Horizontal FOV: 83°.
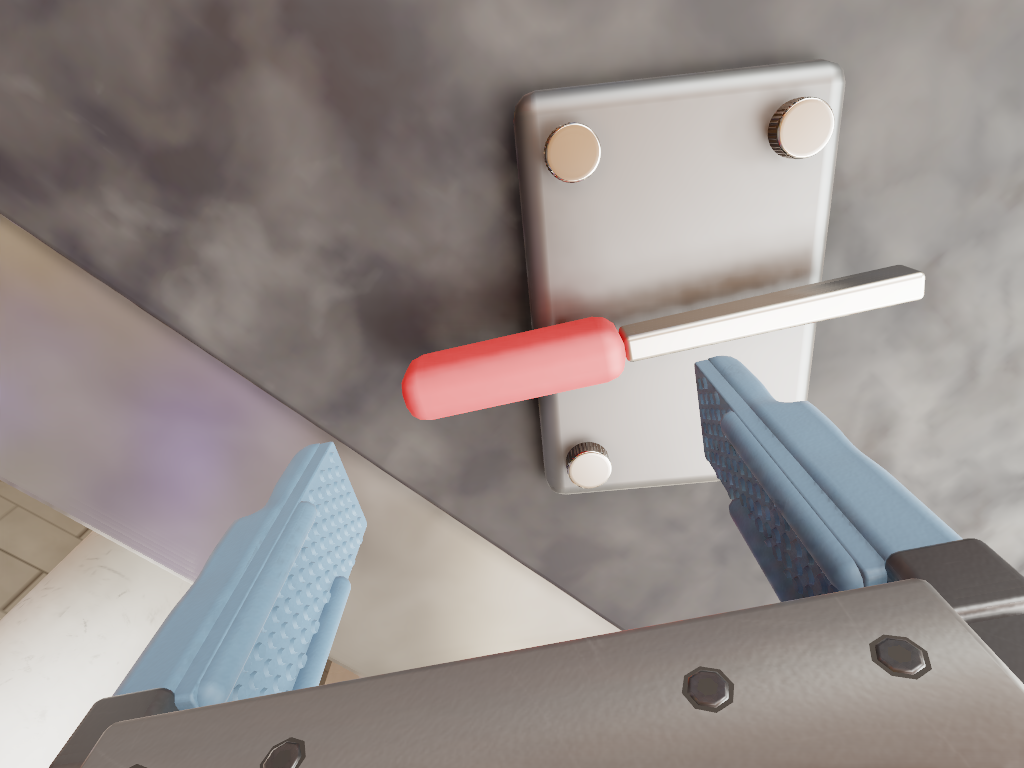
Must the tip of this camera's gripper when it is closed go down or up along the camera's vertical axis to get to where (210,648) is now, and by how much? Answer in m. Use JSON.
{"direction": "down", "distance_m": 0.025}

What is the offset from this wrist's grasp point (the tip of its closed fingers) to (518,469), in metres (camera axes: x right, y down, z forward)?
(0.001, 0.022, 0.105)

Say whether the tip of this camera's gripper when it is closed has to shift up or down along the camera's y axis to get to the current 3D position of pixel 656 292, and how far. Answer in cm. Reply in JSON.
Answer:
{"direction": "up", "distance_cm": 5.1}

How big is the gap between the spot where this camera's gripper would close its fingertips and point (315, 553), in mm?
56

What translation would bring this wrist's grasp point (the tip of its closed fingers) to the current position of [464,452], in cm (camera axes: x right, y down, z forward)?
(-2.3, 1.3, 10.1)

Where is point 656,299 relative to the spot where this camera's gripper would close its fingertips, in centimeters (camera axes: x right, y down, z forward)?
(5.1, -4.8, 6.0)

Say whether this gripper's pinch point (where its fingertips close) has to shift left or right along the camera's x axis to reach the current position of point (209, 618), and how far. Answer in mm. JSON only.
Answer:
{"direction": "left", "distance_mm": 53}

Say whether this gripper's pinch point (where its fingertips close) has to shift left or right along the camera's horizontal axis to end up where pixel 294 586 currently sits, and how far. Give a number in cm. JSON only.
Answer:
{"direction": "left", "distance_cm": 4.6}

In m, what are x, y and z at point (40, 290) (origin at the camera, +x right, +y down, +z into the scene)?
(-0.190, -0.038, 0.231)

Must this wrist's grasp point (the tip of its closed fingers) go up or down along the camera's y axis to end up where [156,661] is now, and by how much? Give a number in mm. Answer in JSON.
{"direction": "down", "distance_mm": 27}

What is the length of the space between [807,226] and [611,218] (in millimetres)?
69

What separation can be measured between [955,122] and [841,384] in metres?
0.102

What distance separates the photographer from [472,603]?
0.300 metres

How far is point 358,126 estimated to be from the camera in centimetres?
20.1

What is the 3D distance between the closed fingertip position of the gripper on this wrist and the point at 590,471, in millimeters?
87

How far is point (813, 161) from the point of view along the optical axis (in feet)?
0.634

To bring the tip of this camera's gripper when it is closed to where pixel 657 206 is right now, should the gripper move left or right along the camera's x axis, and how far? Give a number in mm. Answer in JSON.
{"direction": "right", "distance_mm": 48}

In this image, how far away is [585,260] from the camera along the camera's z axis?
20.6 centimetres

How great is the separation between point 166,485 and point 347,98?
194 mm

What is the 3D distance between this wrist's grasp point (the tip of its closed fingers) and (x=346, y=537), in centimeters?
5.0
